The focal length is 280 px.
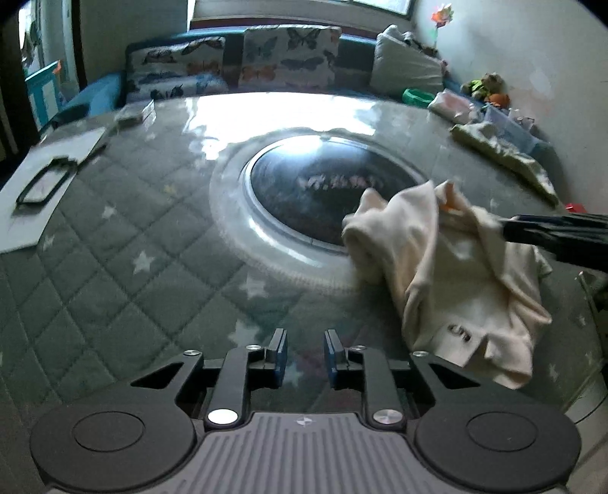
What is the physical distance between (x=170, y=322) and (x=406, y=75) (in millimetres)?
2084

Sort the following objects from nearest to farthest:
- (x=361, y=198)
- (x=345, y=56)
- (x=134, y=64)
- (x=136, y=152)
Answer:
(x=361, y=198) → (x=136, y=152) → (x=134, y=64) → (x=345, y=56)

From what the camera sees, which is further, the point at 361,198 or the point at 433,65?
the point at 433,65

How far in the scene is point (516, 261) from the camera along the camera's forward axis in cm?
24.3

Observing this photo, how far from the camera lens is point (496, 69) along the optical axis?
130.8cm

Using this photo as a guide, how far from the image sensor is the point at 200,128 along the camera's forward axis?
1.266ft

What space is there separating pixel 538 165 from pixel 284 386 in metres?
0.775

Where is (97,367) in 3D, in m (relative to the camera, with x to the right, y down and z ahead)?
(-0.157, 0.075, 0.159)

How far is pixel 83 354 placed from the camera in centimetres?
16.2

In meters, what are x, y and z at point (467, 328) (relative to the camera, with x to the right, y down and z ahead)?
(0.125, 0.048, 0.191)

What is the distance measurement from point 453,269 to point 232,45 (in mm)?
1804

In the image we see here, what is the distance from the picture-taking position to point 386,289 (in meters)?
0.239

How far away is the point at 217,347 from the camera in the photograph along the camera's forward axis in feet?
0.619

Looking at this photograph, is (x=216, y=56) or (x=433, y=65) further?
(x=433, y=65)

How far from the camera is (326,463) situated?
1.79 inches

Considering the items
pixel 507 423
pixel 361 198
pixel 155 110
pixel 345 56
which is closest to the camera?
pixel 507 423

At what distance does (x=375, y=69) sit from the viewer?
1534 millimetres

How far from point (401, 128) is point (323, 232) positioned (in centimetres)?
35.9

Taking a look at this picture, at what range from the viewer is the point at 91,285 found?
0.652ft

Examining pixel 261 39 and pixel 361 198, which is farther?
pixel 261 39

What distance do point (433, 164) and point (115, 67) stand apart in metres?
1.943

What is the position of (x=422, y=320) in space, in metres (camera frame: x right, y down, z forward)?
(0.086, 0.040, 0.194)

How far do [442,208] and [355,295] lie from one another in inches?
5.32
